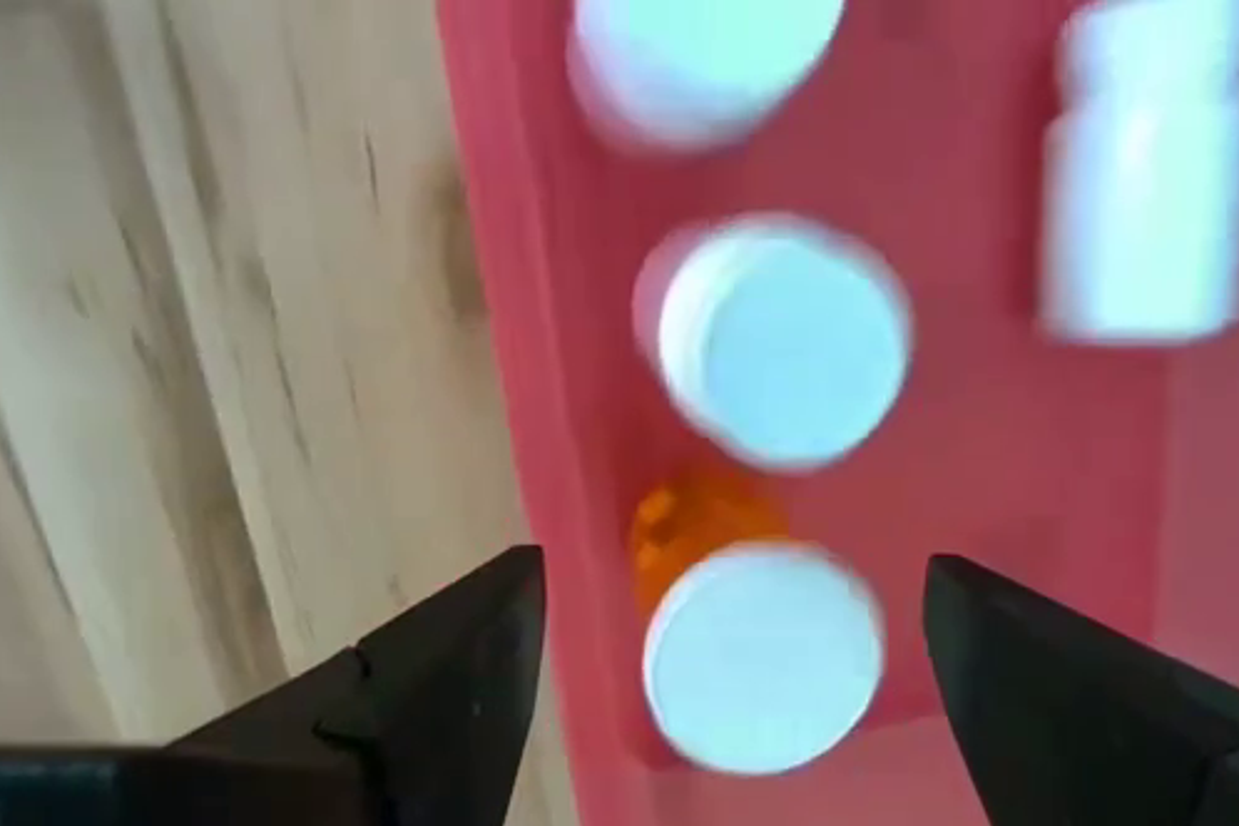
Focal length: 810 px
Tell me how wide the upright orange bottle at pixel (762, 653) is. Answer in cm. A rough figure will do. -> approximately 4 centimeters
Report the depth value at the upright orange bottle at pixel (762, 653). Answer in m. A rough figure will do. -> approximately 0.15 meters
